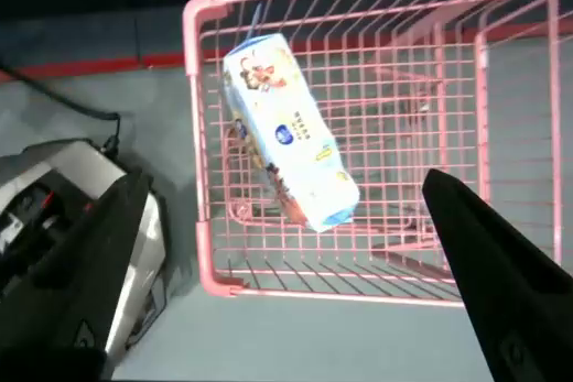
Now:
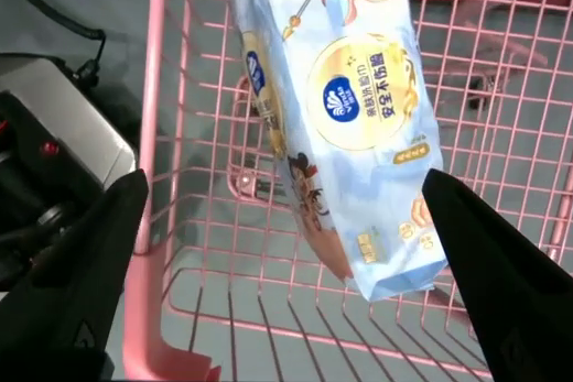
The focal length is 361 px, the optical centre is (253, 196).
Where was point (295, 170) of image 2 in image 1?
[269, 172]
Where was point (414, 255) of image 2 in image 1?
[338, 204]
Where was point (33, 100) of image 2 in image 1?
[73, 173]
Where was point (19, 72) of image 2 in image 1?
[60, 153]
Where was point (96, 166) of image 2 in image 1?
hidden
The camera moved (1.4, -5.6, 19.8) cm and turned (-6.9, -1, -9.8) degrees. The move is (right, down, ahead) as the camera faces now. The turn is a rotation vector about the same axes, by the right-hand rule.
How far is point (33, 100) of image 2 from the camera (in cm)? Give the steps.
In image 1: (73, 173)
Lens distortion: small
With the camera's turn undone = (73, 173) rotated by (6.9, 1, 9.8) degrees = (88, 99)
Parallax in x = 88 − 33 = 55 px
Pixels from centre = 88 − 253 = -165 px
Depth = (focal length × move right − pixels from centre × move ahead) ÷ parallax = (361 × 1.4 − (-165) × 19.8) ÷ 55 = (505.4 − (-3267)) ÷ 55 = 3772.4 ÷ 55 = 68.6 cm
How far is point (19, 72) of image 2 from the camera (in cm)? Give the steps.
In image 1: (60, 153)
Lens distortion: small
With the camera's turn undone = (60, 153) rotated by (6.9, 1, 9.8) degrees = (77, 76)
Parallax in x = 77 − 19 = 58 px
Pixels from centre = 77 − 253 = -176 px
Depth = (focal length × move right − pixels from centre × move ahead) ÷ parallax = (361 × 1.4 − (-176) × 19.8) ÷ 58 = (505.4 − (-3484.8)) ÷ 58 = 3990.2 ÷ 58 = 68.8 cm
